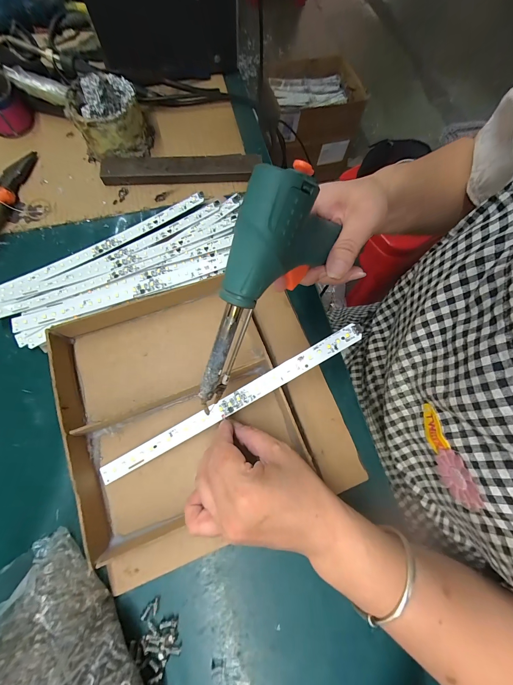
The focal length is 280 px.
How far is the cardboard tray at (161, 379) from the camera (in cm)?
27.9
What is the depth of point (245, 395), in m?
0.262
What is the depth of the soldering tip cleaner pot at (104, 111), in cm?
34.4
